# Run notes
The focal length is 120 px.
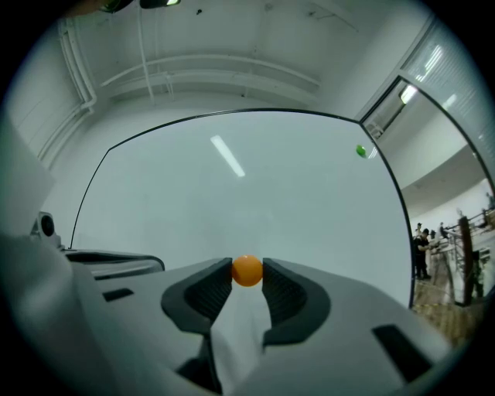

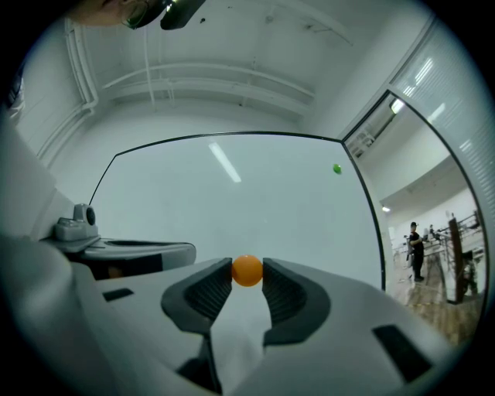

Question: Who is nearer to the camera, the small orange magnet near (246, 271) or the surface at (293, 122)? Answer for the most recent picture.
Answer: small orange magnet near (246, 271)

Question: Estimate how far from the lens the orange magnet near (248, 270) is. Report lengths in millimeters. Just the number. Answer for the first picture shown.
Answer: 100

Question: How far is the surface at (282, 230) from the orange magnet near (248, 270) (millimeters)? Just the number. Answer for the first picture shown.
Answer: 81

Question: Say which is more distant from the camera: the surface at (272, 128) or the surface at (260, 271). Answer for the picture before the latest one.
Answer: surface at (272, 128)

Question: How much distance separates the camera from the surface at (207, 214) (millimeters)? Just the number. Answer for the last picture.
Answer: 262

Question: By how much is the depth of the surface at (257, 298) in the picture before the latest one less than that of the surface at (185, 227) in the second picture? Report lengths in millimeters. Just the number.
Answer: 124

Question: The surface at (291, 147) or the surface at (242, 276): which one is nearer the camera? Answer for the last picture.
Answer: surface at (242, 276)

